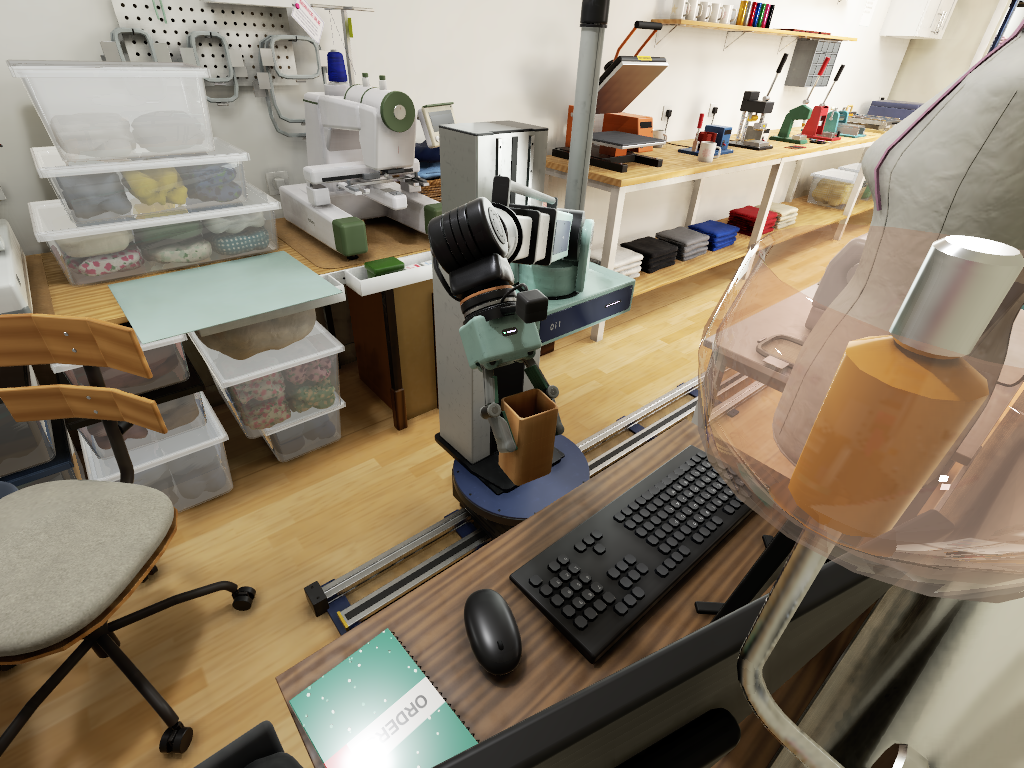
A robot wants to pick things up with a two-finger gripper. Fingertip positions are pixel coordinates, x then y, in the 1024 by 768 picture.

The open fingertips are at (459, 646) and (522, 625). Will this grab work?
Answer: Yes

